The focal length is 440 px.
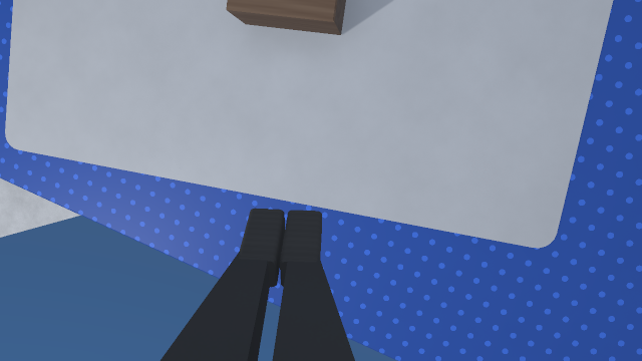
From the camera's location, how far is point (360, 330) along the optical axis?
435mm

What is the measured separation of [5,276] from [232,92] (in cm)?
55.4

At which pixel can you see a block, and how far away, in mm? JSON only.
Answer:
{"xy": [291, 14], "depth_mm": 357}

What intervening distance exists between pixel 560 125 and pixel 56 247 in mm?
866

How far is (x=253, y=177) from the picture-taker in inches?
17.06

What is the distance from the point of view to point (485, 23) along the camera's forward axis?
38.5cm

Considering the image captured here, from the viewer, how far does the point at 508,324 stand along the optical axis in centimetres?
41.2

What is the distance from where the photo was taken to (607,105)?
0.378m

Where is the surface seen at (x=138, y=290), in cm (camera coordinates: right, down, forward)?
(-33.5, 20.2, 80.9)

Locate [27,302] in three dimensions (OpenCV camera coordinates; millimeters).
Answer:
(-443, 184, 664)

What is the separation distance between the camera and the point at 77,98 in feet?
1.485

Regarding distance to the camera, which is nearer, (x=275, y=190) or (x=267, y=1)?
(x=267, y=1)

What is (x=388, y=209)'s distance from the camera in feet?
1.366

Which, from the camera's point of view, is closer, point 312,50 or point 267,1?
point 267,1

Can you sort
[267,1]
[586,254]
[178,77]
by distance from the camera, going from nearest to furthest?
[267,1]
[586,254]
[178,77]

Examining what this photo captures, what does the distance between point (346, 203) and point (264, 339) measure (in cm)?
49.6

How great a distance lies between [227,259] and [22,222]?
1.272 m

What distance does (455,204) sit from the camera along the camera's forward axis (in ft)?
1.333
